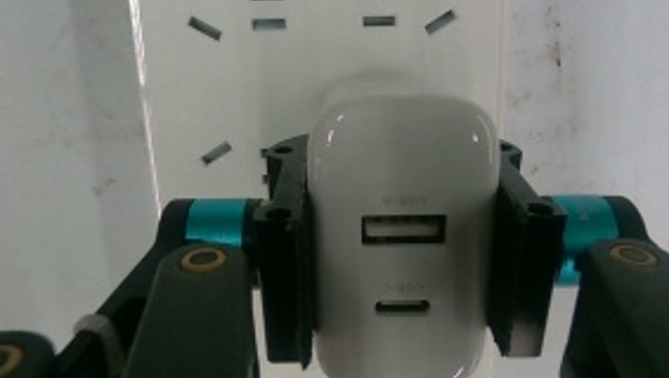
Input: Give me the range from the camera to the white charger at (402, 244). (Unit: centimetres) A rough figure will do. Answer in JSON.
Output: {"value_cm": 9}
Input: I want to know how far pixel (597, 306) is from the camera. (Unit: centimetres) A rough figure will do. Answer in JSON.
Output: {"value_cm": 7}
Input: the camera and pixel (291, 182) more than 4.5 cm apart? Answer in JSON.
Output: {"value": true}
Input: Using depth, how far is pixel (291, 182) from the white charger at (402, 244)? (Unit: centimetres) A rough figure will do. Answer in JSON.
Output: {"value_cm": 2}
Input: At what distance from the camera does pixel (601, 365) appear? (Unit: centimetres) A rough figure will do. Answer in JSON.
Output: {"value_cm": 7}
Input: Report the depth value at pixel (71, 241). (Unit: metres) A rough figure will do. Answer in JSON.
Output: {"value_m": 0.16}
